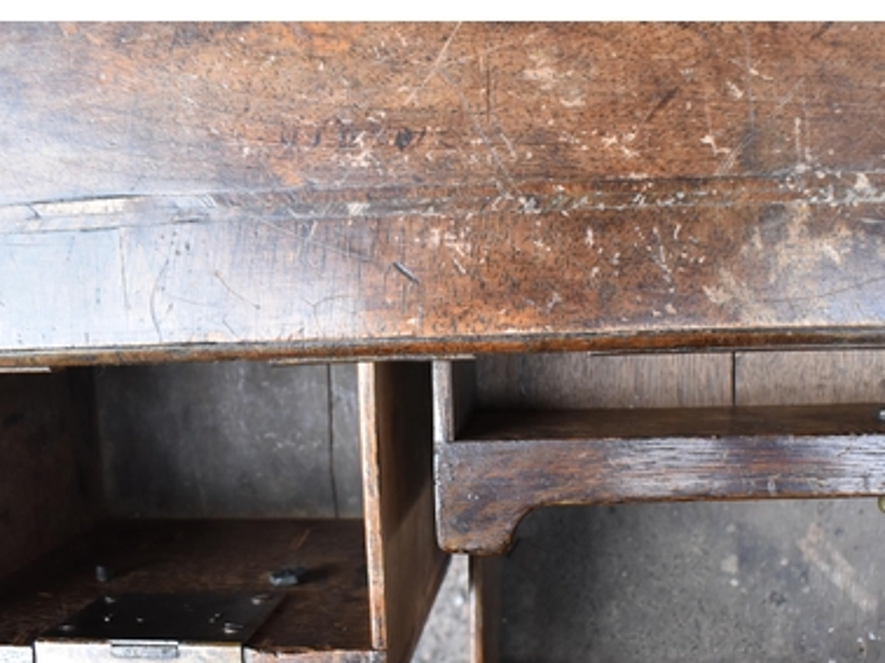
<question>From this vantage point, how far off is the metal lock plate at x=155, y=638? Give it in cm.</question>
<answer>About 43 cm.</answer>
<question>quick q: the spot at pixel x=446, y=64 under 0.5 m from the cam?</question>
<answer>Yes.</answer>
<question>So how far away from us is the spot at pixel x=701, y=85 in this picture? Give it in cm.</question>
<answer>About 38 cm.</answer>
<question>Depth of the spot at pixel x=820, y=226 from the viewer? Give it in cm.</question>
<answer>About 38 cm.</answer>
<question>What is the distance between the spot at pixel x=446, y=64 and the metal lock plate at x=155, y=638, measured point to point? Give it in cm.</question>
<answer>About 23 cm.</answer>
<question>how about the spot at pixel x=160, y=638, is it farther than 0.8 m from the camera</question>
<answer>No.</answer>
